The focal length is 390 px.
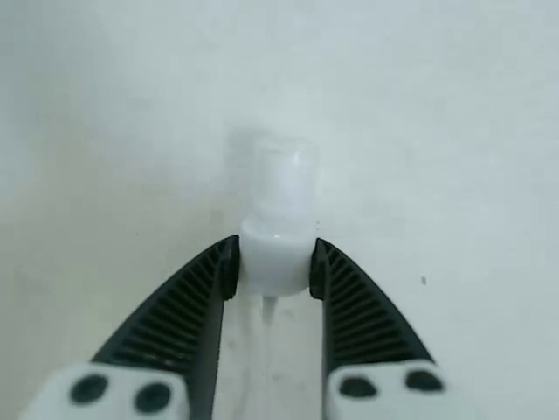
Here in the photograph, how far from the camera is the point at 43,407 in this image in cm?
6.9

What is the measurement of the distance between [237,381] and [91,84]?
12.6cm

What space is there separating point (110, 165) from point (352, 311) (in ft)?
0.34

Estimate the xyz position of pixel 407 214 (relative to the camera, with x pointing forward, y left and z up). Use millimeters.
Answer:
(138, -42, -2)

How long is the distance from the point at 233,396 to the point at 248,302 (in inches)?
1.71

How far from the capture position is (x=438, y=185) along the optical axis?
135 mm

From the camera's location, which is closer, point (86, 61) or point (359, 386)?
point (359, 386)

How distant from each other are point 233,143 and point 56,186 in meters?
0.07

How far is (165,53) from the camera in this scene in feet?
0.44

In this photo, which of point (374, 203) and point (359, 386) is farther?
point (374, 203)

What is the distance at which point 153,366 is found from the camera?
0.275 feet

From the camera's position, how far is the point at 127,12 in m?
0.13

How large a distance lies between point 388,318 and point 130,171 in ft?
0.34

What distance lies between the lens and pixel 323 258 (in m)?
0.12

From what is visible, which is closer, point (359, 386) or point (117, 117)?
point (359, 386)

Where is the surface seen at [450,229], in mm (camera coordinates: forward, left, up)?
(140, -58, -7)

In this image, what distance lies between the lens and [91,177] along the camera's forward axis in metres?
0.15

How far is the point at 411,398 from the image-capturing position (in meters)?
0.07

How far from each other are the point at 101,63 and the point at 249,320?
0.353 ft

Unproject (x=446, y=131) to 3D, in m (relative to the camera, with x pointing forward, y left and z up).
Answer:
(0.131, -0.053, 0.026)

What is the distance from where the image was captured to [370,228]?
14.1 cm
